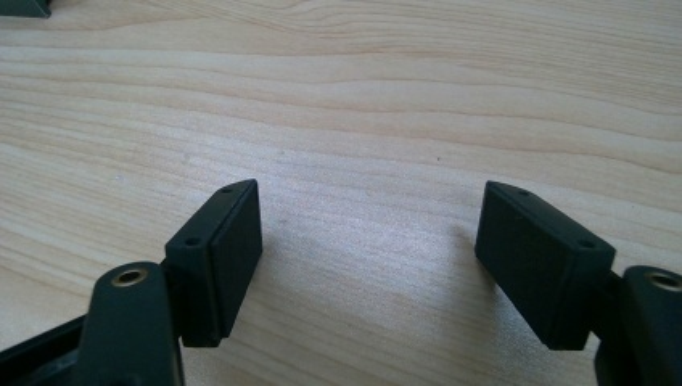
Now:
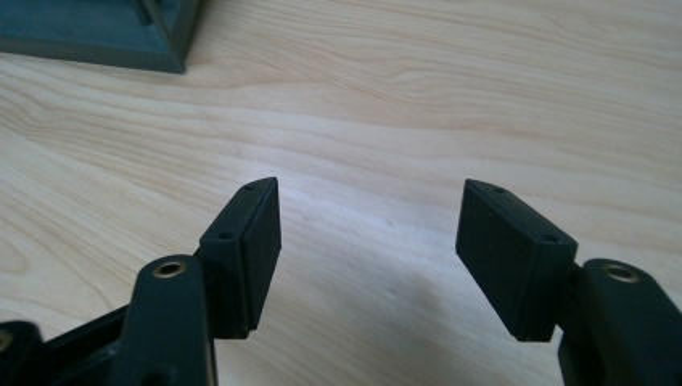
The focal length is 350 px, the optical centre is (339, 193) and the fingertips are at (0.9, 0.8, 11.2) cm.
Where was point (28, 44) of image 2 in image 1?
out of view
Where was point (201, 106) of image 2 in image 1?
[68, 50]
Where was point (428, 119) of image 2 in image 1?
[327, 46]
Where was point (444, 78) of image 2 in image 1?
[345, 5]
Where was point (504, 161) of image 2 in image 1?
[409, 81]
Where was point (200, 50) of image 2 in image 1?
out of view
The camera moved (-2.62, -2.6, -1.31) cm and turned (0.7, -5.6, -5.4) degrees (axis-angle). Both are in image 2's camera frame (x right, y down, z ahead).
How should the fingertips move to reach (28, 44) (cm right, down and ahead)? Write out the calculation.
Match in image 1: out of view, so can't triangulate
Depth ≈ 18.7 cm
Right of the camera ≈ -16.8 cm
Down from the camera ≈ -8.1 cm
From the fingertips = (right, down, depth) - fingertips = (-16.8, -8.1, 18.7) - (0.9, 0.8, 11.2) = (-17.7, -8.9, 7.5) cm
If I closed now, would that point be between the fingertips? no
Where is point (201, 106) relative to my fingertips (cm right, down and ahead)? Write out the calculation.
Match in image 1: (68, 50)
Lens distortion: small
With the camera's turn undone = (68, 50) rotated by (-0.7, 5.6, 5.4) degrees = (133, 42)
Parallax in x = 133 - 201 = -68 px
Pixels from centre = 133 - 339 = -206 px
Depth = (focal length * move right - pixels from centre * move ahead) / parallax = (350 * (-2.62) - (-206) * (-1.31)) / (-68) = (-917 - 269.86) / (-68) = -1186.86 / (-68) = 17.5 cm
Right of the camera = (x - centre x) * depth / focal length = (201 - 339) * 17.5 / 350 = -6.9 cm
Down from the camera = (y - centre y) * depth / focal length = (106 - 193) * 17.5 / 350 = -4.3 cm
From the fingertips = (right, down, depth) - fingertips = (-6.9, -4.3, 17.5) - (0.9, 0.8, 11.2) = (-7.8, -5.1, 6.3) cm
If I closed now, would that point be between the fingertips? no
